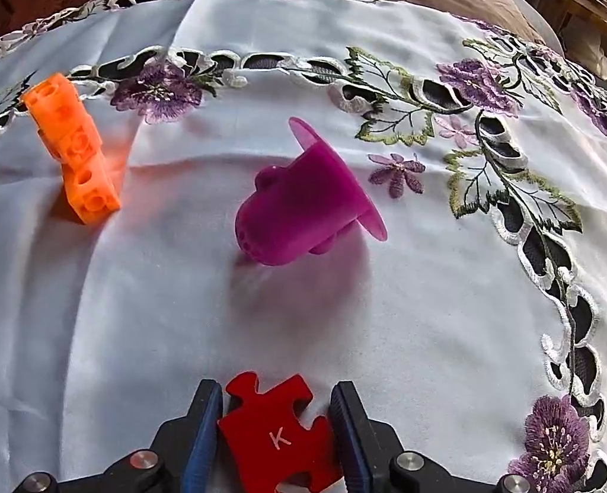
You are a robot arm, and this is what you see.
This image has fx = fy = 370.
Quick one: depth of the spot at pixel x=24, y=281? Maybe 12.8 cm.
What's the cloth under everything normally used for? Covering a table
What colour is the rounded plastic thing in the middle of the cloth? It's a bright magenta-purple.
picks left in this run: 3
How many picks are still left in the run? 3 picks
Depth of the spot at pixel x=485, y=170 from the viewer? Depth: 17.9 cm.
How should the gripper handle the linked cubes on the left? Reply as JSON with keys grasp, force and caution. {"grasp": "close the jaws across the sides of the middle cube", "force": "light to moderate", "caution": "avoid twisting, the cubes could come apart"}
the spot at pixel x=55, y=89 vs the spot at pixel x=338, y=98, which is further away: Farther: the spot at pixel x=338, y=98
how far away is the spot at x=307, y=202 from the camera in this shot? The spot at x=307, y=202 sits about 12.2 cm away.
